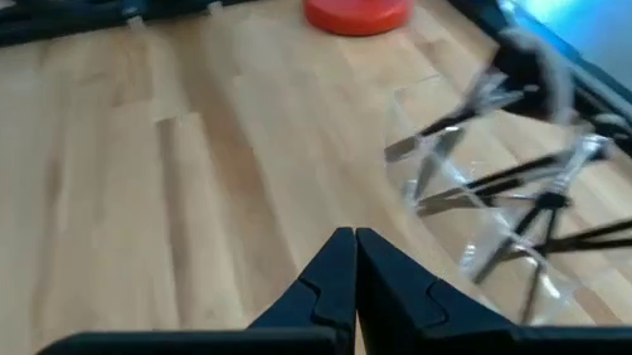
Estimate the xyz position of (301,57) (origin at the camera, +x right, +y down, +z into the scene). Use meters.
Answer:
(-0.017, -0.143, 0.485)

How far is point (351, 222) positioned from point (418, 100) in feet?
0.562

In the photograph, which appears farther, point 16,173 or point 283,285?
point 16,173

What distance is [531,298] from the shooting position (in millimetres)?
282

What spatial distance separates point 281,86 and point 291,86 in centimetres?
1.1

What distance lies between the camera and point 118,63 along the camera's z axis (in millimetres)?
491

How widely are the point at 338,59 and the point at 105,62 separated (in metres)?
0.281

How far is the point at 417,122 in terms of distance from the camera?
404 mm

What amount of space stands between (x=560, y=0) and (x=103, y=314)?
2.614 meters

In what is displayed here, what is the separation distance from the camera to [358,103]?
42.5 centimetres

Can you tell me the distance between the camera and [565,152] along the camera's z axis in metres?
0.245

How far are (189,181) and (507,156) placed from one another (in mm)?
288

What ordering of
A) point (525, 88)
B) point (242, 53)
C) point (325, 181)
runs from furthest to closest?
1. point (242, 53)
2. point (325, 181)
3. point (525, 88)

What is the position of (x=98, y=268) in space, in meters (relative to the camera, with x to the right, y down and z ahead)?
(-0.164, 0.069, 0.309)

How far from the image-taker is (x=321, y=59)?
0.482 meters

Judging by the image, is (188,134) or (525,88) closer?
(525,88)

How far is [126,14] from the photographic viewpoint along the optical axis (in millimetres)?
522

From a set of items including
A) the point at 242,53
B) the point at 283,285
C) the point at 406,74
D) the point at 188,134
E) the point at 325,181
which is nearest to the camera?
the point at 283,285

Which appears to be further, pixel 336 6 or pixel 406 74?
pixel 336 6

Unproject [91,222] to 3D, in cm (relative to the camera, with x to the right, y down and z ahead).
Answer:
(-18.6, 3.7, 33.8)

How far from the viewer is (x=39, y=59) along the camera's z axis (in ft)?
1.642

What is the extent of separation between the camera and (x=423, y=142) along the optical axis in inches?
11.64

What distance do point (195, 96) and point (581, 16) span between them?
7.603 feet
